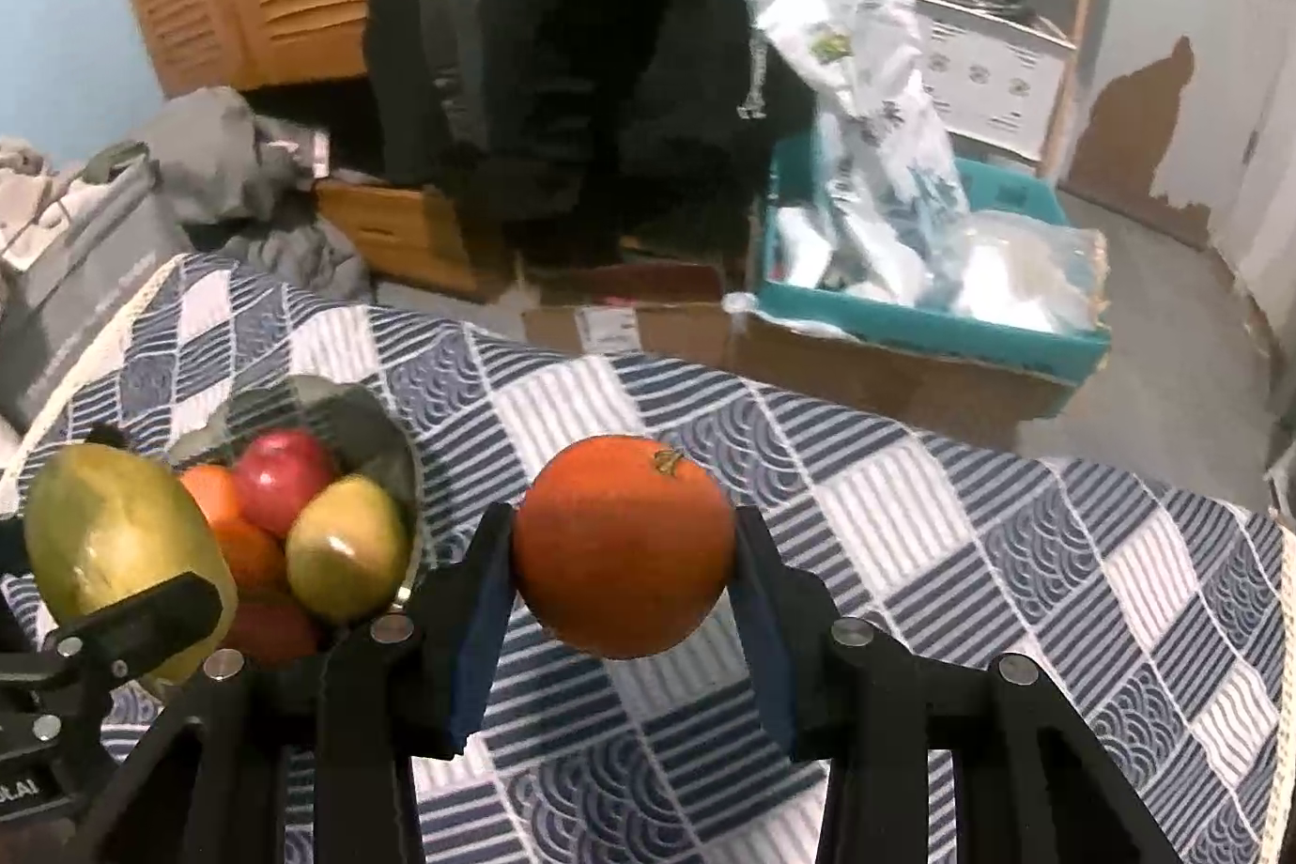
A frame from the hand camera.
What's the grasp width for the round orange fruit seen at <623, 542>? ~4.1 cm
From where this photo was taken, how far away is the round orange fruit seen at <623, 542>? ~9.8 cm
How much distance separates the camera from the yellow-green fruit seen at <131, 521>? ~11.2 cm
